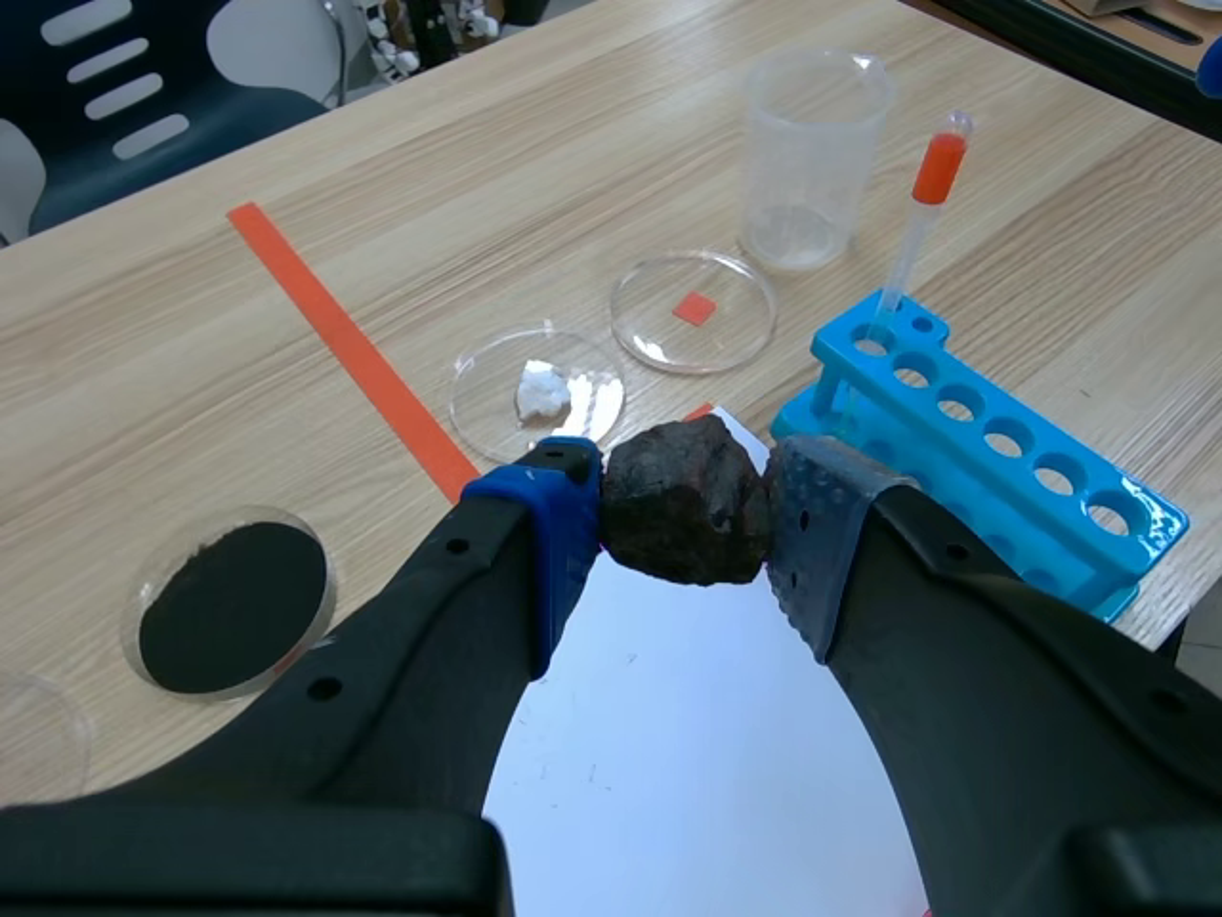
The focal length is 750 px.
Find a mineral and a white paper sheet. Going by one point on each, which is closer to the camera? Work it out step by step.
Mineral: at (686, 493), depth ≈ 12.9 cm
White paper sheet: at (707, 767), depth ≈ 28.8 cm
Compare the depths: 12.9 < 28.8
Closer to the camera: mineral
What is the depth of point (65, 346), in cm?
42.4
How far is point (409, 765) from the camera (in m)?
0.081
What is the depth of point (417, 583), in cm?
9.4
